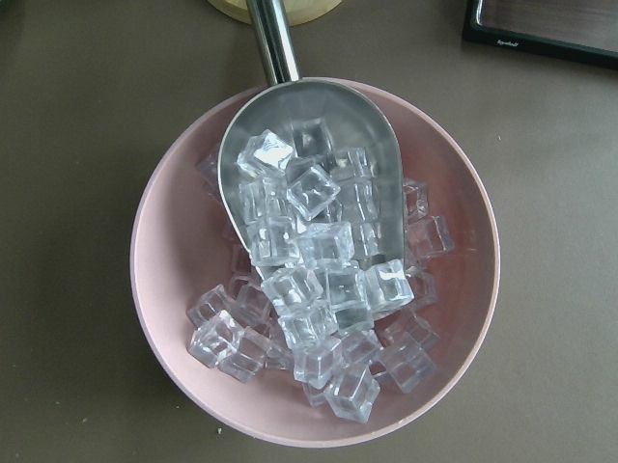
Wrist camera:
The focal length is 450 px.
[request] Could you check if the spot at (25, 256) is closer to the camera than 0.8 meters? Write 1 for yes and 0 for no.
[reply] 1
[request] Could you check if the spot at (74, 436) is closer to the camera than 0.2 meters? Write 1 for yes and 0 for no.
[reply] 0
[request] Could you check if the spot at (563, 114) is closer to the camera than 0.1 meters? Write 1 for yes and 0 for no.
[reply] 0
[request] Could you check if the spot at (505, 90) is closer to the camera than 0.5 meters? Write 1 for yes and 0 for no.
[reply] 1
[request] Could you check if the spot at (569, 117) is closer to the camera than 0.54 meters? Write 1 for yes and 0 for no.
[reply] 1
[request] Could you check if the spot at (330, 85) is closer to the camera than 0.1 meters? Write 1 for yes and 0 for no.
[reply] 0
